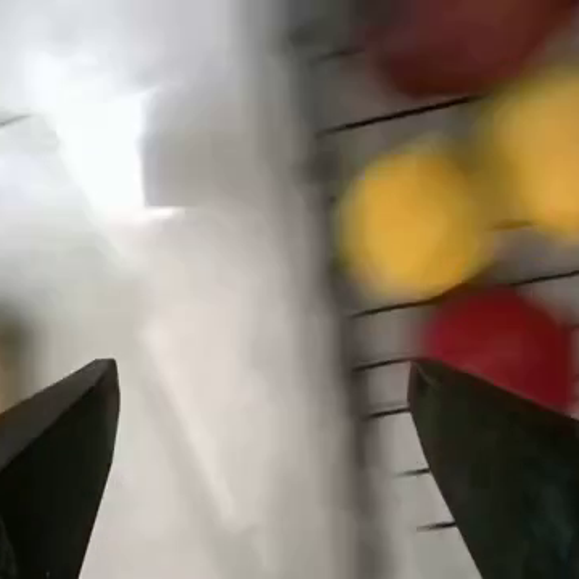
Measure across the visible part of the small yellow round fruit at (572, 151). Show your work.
Physical size ~ 6.3 cm
Edge pixels: (572, 66), (572, 242)
Size in pixels = 242 - 66 = 176 px
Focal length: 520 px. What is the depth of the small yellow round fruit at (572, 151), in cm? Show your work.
Distance from the camera = focal length * physical size / size in pixels = 520 * 6.3 / 176 = 18.6 cm
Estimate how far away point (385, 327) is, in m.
0.25
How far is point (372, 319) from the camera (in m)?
0.25
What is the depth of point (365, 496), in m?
0.29
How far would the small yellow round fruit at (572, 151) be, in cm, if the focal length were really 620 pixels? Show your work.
Distance from the camera = focal length * physical size / size in pixels = 620 * 6.3 / 176 = 22.2 cm
